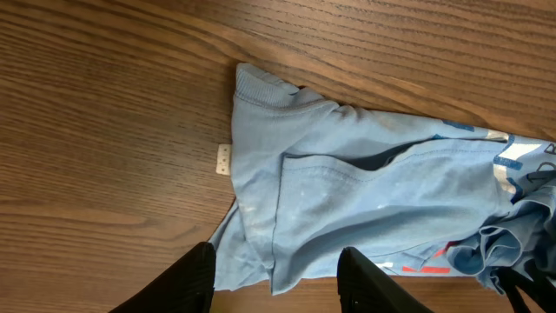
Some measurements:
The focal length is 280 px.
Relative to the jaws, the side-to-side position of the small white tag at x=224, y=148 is 4.0 centimetres to the left.
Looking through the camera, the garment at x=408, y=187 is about 22.8 centimetres away.
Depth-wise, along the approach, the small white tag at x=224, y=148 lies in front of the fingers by 12.2 centimetres.
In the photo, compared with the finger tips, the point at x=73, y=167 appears higher.
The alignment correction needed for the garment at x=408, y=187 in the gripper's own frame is 10.6 centimetres to the right and 5.0 centimetres down.
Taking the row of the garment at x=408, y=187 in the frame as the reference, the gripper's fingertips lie below it.
